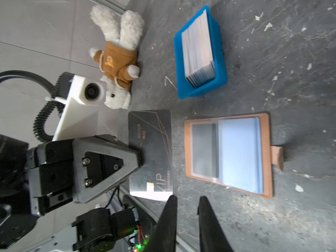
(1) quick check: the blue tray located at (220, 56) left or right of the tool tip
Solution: right
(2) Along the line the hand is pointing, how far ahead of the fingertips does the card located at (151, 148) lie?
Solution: about 6.5 cm
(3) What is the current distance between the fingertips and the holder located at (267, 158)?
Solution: about 15.0 cm
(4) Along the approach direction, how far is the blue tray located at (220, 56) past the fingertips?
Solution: about 20.9 cm
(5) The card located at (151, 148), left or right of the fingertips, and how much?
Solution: 3.6 cm left
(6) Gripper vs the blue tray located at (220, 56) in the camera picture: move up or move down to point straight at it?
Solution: up
